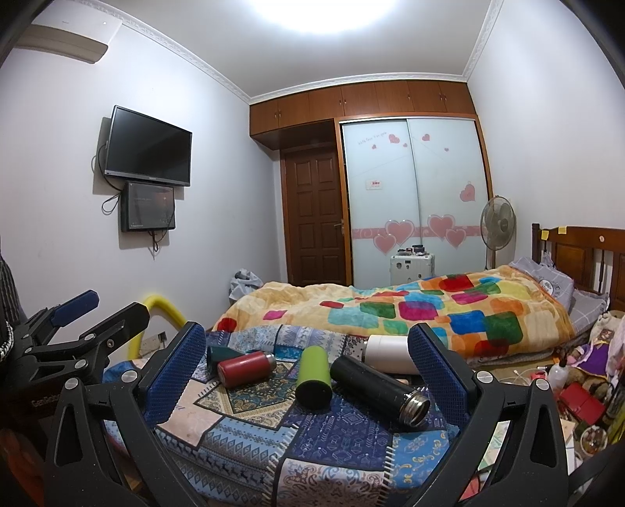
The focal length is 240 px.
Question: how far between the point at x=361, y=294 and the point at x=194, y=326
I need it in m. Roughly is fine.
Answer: Close to 1.26 m.

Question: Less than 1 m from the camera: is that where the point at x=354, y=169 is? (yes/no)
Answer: No

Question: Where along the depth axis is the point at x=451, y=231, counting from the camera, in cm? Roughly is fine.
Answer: It's 200 cm away.

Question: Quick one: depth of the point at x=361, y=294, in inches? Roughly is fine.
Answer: It's about 51 in away.

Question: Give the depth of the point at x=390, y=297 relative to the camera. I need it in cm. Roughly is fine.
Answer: 101 cm.

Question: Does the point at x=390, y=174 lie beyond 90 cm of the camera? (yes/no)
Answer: Yes

